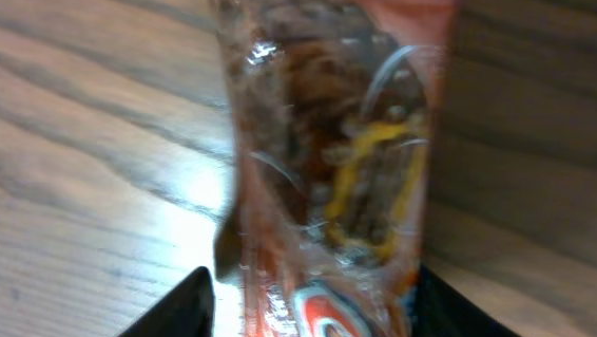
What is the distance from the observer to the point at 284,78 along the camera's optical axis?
7.1cm

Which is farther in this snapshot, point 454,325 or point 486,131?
point 486,131

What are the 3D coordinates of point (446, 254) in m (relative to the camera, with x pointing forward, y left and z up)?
(0.094, -0.041, -0.023)

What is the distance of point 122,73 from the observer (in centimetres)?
8.6

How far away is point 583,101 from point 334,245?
6.7 centimetres

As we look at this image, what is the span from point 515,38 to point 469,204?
4.1 cm

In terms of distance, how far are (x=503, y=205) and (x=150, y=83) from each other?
0.096 m

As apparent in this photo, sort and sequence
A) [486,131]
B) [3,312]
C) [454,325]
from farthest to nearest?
[3,312] → [486,131] → [454,325]

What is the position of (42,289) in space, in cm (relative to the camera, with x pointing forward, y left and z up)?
(11.0, 8.3, -3.9)

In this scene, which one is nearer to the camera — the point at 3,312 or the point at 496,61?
the point at 496,61

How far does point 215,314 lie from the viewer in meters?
0.107

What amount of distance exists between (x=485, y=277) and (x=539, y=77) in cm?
5.4

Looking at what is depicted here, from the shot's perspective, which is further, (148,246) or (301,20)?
(148,246)

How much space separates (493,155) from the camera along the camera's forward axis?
0.279 ft

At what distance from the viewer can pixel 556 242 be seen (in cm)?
9.0

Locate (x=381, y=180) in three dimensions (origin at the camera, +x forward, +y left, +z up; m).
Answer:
(0.076, -0.018, -0.003)

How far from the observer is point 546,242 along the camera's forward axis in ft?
0.298

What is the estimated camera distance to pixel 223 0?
74 mm

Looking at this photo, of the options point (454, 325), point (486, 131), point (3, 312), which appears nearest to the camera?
point (454, 325)

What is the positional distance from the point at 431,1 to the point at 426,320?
0.227 feet

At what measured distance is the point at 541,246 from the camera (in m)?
0.091

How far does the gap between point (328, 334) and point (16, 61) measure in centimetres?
10.4

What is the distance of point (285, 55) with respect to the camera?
71 mm
